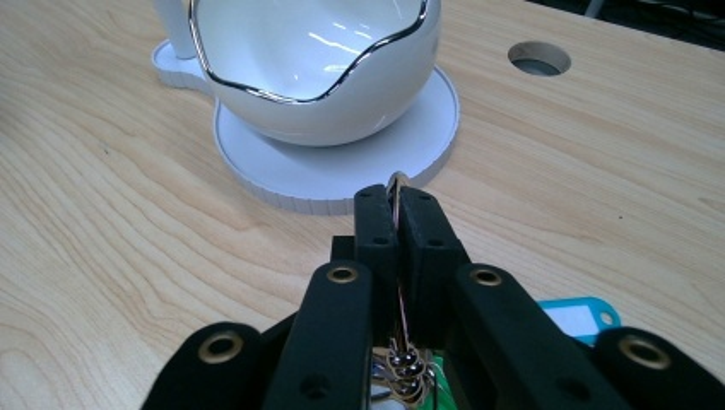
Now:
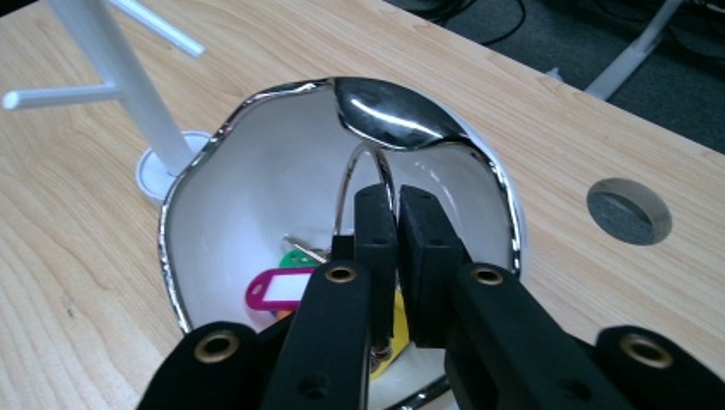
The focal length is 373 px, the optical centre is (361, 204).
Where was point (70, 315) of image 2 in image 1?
[107, 153]
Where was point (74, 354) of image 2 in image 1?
[113, 173]
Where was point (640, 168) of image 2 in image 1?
[547, 34]
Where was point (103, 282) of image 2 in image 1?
[131, 132]
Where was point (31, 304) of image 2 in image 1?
[73, 150]
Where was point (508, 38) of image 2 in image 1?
hidden
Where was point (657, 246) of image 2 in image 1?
[561, 76]
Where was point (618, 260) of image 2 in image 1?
[532, 85]
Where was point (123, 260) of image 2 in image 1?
[146, 118]
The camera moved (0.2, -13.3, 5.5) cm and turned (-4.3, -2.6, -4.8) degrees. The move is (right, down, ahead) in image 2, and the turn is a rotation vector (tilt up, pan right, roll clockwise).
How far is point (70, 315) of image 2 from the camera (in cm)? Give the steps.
Same point in image 1: (107, 153)
Lens distortion: small
With the camera's turn undone = (107, 153) rotated by (4.3, 2.6, 4.8) degrees = (134, 106)
Disparity in y = 106 − 315 = -209 px
Pixels from centre = 106 − 204 = -98 px
Depth = (focal length × move down − pixels from centre × move ahead) / disparity = (373 × (-13.3) − (-98) × 5.5) / (-209) = (-4960.9 − (-539)) / (-209) = -4421.9 / (-209) = 21.2 cm
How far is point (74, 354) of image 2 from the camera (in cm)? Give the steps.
Same point in image 1: (113, 173)
Lens distortion: small
With the camera's turn undone = (113, 173) rotated by (4.3, 2.6, 4.8) degrees = (139, 126)
Disparity in y = 126 − 354 = -228 px
Pixels from centre = 126 − 204 = -78 px
Depth = (focal length × move down − pixels from centre × move ahead) / disparity = (373 × (-13.3) − (-78) × 5.5) / (-228) = (-4960.9 − (-429)) / (-228) = -4531.9 / (-228) = 19.9 cm
